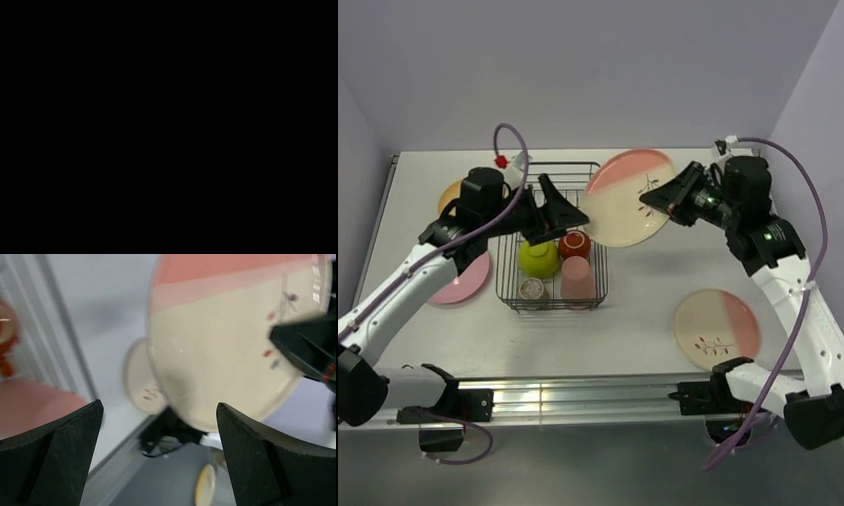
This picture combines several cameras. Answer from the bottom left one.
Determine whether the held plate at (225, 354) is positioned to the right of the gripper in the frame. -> yep
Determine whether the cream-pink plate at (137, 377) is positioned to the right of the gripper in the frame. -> nope
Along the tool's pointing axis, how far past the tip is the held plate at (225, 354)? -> approx. 4.9 cm
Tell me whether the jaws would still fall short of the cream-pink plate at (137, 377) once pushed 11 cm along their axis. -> yep
